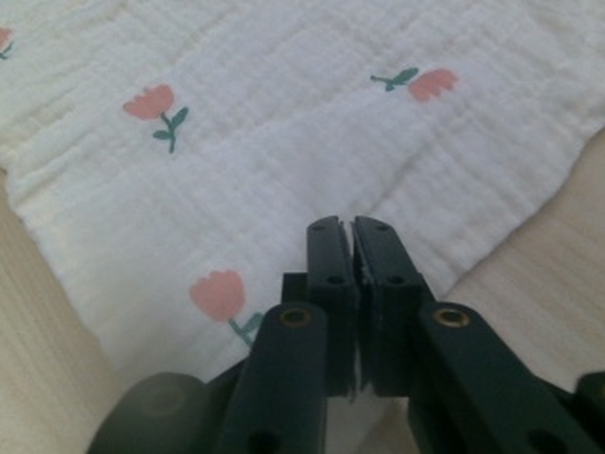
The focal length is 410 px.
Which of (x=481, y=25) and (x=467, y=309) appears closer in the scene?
(x=467, y=309)

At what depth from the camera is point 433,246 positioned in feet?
0.32

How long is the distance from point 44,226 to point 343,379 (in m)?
0.10

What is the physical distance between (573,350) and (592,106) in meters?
0.08

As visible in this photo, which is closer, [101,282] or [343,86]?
[101,282]

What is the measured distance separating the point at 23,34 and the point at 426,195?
171 mm

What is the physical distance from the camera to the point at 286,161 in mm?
117

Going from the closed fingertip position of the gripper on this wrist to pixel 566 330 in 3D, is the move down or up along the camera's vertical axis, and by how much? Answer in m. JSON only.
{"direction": "down", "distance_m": 0.018}

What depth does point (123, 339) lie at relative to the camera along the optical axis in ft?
0.31

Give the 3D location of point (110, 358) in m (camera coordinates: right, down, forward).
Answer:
(-0.047, 0.032, 0.101)

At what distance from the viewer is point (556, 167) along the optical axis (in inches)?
4.81

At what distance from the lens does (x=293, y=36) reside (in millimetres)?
153

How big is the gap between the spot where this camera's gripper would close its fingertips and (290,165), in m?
0.03

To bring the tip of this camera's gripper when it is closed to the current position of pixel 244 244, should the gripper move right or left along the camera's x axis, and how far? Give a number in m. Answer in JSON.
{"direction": "left", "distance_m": 0.025}

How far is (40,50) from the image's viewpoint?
0.16 metres

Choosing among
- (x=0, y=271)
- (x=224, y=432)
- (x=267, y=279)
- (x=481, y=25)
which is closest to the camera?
(x=224, y=432)

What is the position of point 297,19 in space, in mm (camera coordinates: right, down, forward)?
(-2, -80, 158)

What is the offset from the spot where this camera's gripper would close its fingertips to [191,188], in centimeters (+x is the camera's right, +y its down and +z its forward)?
(-4.2, -1.9, 0.1)

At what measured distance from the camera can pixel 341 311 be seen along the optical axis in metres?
0.08

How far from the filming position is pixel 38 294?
12.0 centimetres

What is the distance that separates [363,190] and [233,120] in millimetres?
49

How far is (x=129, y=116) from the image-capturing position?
136 millimetres

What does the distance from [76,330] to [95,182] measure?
0.04m

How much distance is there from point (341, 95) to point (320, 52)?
0.083ft

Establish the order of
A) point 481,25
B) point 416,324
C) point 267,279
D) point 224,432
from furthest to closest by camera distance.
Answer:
point 481,25
point 267,279
point 416,324
point 224,432

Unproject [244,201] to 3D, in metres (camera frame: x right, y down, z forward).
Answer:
(-0.015, -0.007, 0.110)

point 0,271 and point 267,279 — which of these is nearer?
point 267,279
